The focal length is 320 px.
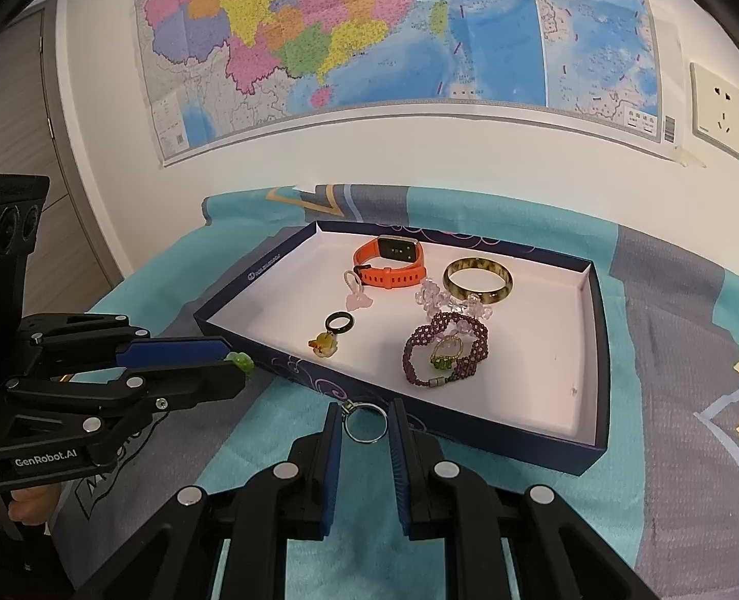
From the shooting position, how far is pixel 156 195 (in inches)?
27.25

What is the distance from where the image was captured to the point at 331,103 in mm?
358

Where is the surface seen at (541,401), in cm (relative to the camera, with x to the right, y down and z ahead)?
(10.6, 5.9, 16.5)

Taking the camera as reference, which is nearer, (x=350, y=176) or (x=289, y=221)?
(x=350, y=176)

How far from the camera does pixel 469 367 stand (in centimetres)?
19.2

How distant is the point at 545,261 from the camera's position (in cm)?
25.1

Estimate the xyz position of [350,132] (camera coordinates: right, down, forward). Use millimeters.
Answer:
(-23, -223, 373)

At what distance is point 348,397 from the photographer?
17.7cm

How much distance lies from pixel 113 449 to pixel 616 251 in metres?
0.42

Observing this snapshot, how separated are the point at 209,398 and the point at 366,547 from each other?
102 mm

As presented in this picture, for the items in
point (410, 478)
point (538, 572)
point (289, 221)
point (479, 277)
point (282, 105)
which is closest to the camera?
point (538, 572)

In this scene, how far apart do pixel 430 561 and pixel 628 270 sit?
0.34 meters

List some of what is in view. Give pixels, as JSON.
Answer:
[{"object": "small silver ring", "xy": [364, 425]}]

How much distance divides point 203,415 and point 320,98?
0.40 metres

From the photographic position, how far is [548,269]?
252 mm

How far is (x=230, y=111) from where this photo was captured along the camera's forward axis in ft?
1.41

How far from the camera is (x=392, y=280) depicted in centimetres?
26.9

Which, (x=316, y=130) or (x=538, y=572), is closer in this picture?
(x=538, y=572)
